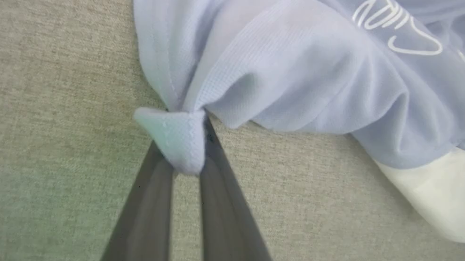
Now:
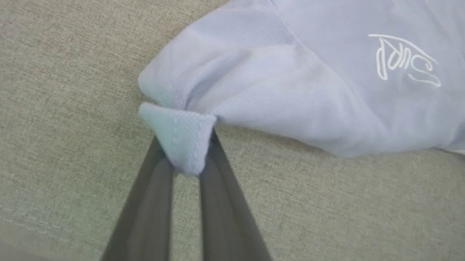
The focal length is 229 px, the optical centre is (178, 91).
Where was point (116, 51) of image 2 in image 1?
out of view
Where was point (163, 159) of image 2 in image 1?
on the gripper
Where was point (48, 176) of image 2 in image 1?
out of view
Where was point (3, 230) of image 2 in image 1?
out of view
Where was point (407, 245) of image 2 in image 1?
out of view
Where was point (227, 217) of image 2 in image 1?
on the gripper
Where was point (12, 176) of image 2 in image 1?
out of view
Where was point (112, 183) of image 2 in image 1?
out of view
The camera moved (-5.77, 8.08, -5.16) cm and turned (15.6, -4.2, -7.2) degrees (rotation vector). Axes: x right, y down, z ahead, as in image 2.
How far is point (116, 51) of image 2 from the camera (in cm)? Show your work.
Same point in image 1: out of view, so can't triangulate
Estimated depth ≈ 13.2 cm
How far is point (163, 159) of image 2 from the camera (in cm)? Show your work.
Same point in image 1: it moves with the camera, so can't triangulate
Estimated depth ≈ 7.5 cm
